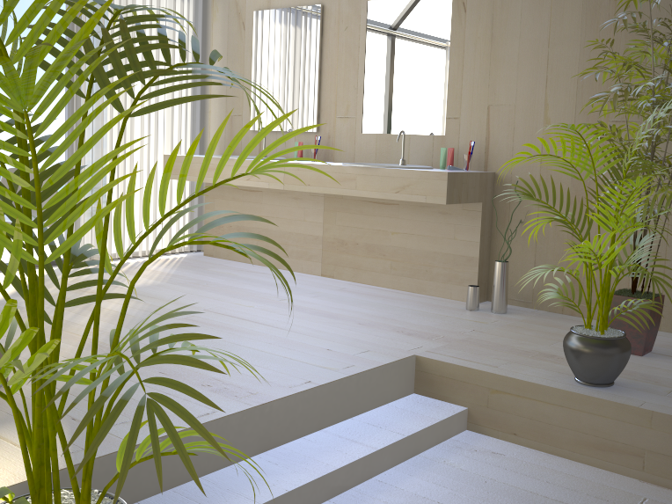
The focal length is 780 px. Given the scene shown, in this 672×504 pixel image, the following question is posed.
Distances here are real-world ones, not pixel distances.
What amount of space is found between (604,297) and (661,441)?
0.56 m

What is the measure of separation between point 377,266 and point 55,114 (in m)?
4.05

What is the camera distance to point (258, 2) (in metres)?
5.69

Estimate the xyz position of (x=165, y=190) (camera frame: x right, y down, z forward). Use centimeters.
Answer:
(-29, -11, 134)

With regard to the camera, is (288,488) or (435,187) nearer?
(288,488)

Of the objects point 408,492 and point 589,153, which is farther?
point 589,153

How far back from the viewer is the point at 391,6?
4942 millimetres

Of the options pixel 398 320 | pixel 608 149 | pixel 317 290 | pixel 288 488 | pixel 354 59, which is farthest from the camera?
pixel 354 59

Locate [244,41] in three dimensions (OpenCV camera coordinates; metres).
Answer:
(-0.69, -1.57, 5.81)

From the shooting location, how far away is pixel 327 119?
535cm

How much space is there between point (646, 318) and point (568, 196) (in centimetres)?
80

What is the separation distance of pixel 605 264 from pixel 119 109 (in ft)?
6.88

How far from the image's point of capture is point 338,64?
5.25 m

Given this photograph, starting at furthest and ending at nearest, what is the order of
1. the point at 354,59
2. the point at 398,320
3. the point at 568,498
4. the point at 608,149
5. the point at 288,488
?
1. the point at 354,59
2. the point at 398,320
3. the point at 608,149
4. the point at 568,498
5. the point at 288,488

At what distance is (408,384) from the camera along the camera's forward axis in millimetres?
3360

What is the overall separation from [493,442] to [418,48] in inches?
105

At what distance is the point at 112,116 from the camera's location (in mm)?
5373

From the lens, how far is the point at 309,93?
5.41 meters

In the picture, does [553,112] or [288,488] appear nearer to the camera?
[288,488]

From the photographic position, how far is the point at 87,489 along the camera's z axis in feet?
4.30

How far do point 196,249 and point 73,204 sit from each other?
16.4ft

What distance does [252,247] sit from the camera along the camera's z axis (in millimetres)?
1267

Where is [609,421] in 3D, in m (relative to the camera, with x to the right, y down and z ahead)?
(1.00, 0.62, 2.84)
